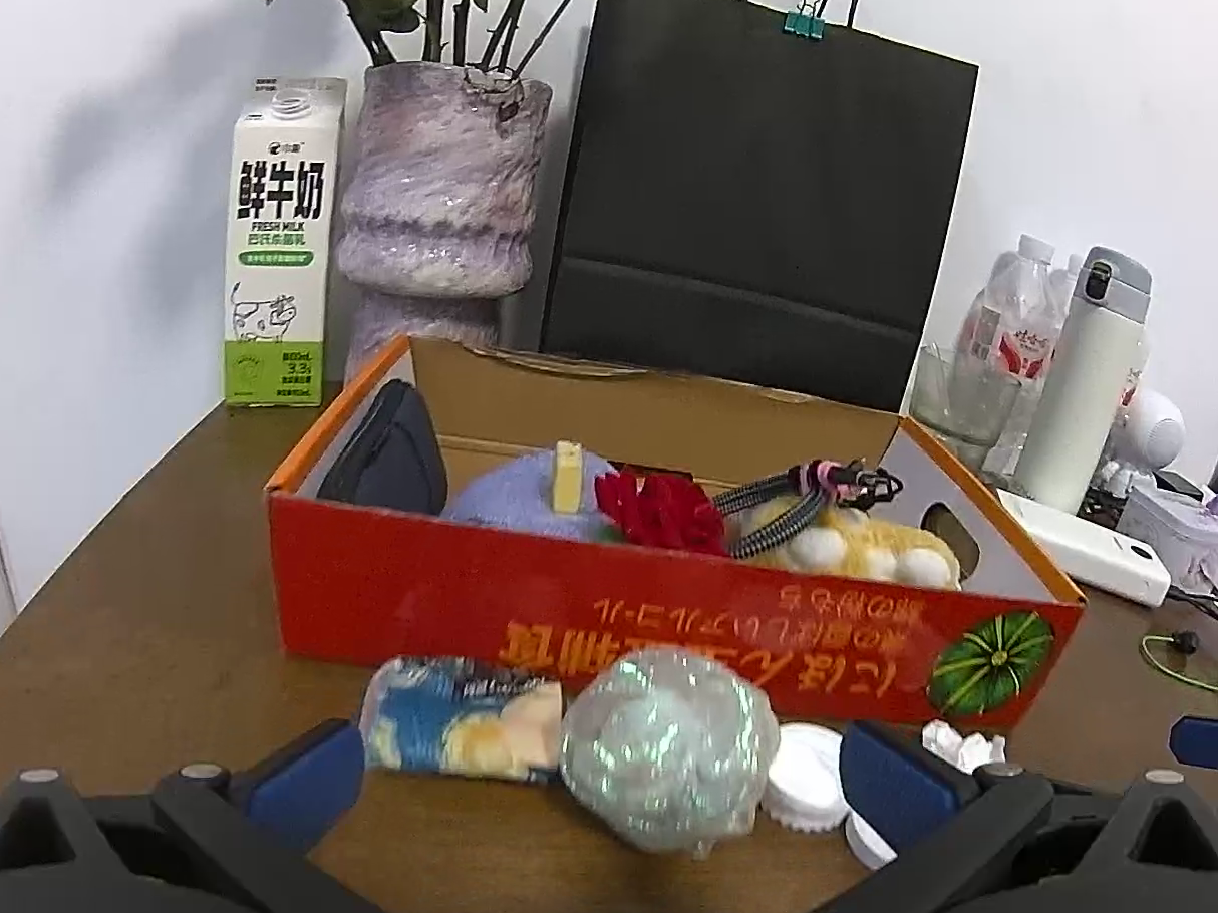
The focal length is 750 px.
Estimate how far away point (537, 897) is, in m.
0.202
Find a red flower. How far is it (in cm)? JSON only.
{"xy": [668, 509], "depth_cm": 27.1}
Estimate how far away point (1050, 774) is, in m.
0.280
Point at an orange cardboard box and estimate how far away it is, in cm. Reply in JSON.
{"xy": [372, 586], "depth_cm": 25.3}
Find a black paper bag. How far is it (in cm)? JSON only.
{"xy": [763, 183], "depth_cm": 43.9}
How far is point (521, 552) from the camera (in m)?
0.245
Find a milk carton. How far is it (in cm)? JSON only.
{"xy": [289, 128], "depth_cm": 40.1}
